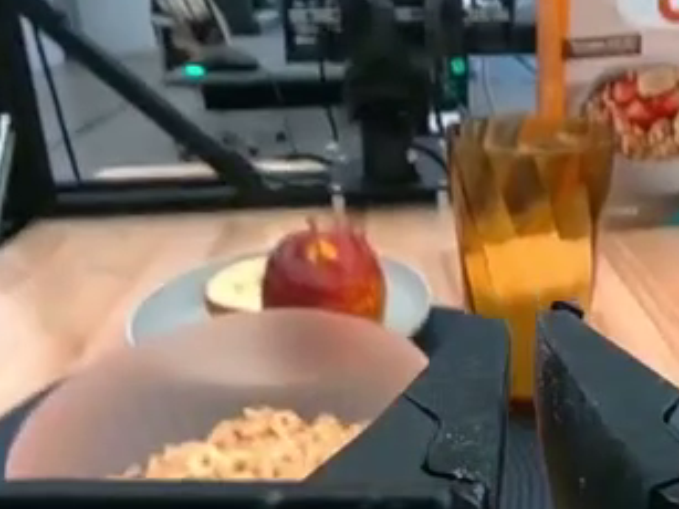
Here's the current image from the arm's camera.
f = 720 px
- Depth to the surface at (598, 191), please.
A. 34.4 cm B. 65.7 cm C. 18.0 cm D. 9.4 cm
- A. 34.4 cm
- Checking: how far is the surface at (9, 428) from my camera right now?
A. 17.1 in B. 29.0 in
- A. 17.1 in
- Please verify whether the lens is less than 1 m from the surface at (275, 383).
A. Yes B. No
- A. Yes
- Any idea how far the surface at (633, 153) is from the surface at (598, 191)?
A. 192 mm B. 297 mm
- B. 297 mm
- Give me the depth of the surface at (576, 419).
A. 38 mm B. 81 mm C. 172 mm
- B. 81 mm
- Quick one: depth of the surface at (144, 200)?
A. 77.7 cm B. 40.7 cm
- A. 77.7 cm
